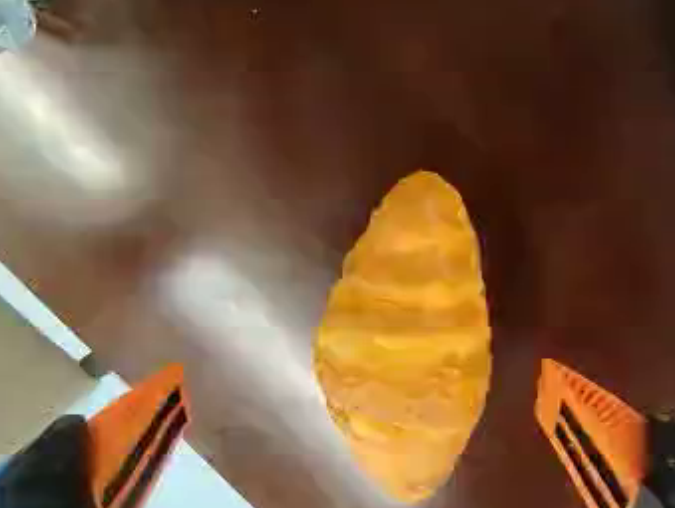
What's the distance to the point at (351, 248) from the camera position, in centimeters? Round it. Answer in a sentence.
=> Relative to the camera, the point at (351, 248) sits at a depth of 19 cm.
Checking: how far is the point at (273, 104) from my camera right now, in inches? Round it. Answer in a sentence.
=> The camera is separated from the point at (273, 104) by 7 in.
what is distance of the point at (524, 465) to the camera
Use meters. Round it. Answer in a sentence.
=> The camera is separated from the point at (524, 465) by 0.20 m.
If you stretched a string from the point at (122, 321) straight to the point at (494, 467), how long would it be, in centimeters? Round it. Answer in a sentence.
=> The direct distance between the point at (122, 321) and the point at (494, 467) works out to 20 cm.
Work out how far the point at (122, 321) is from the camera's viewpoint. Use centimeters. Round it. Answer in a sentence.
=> From the viewpoint of this photo, the point at (122, 321) is 25 cm away.
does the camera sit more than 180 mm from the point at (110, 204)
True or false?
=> True
